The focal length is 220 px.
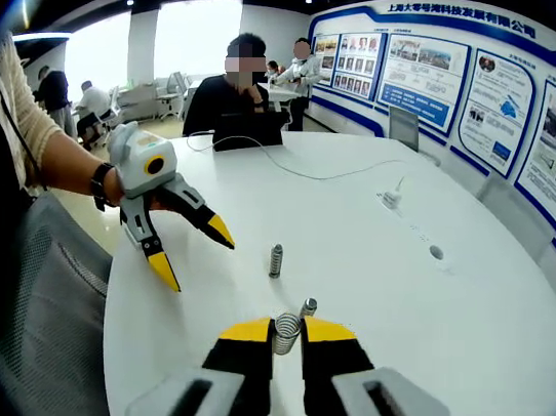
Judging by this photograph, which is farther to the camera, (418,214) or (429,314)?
(418,214)

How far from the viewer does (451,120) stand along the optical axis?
146.1 cm

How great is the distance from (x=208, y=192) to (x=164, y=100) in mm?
4308

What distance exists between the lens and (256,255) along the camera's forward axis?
12.73 inches

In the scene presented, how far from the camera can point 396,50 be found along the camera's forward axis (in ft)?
5.940

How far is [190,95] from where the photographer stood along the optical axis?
1111 millimetres

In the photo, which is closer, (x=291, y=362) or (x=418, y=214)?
(x=291, y=362)

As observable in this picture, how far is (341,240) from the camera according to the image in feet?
1.205

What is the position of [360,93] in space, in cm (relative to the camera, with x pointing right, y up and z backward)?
(117.1, 167.4, -265.8)

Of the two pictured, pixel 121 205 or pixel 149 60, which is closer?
pixel 121 205

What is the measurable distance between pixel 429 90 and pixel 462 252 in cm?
216.3

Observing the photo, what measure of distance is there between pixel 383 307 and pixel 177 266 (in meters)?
0.305

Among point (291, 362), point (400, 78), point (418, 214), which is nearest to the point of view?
point (291, 362)

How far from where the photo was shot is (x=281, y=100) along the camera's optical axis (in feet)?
6.652

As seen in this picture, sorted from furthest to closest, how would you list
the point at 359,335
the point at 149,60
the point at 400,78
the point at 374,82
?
the point at 149,60 > the point at 374,82 > the point at 400,78 > the point at 359,335

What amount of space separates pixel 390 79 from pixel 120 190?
290.1cm

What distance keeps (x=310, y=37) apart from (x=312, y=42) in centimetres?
17.9

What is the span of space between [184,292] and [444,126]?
2.396 meters

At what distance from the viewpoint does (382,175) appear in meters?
0.614

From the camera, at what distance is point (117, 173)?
21.1cm

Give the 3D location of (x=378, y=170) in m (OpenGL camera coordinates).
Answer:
(0.323, 0.124, -0.642)

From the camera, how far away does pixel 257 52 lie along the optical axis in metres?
0.837

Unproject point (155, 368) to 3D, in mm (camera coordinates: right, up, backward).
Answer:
(-142, -178, -164)
